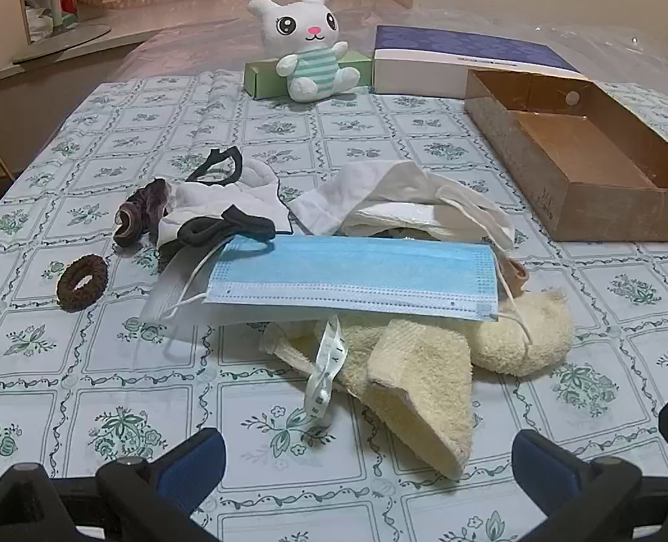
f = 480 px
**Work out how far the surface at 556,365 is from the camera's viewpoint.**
about 30.3 cm

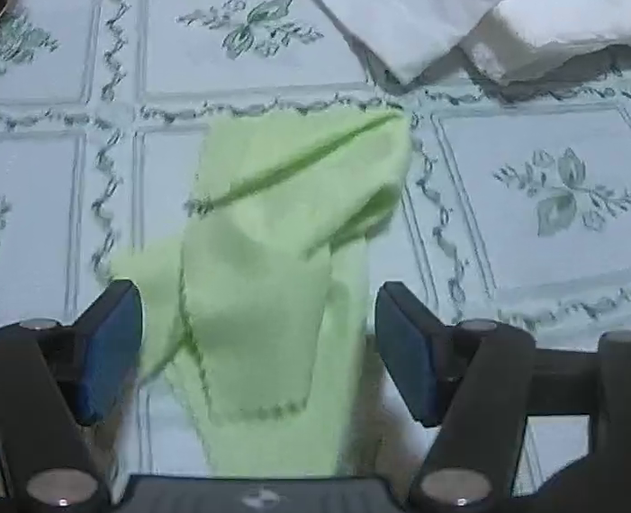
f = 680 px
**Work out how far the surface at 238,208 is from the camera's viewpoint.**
about 18.3 cm

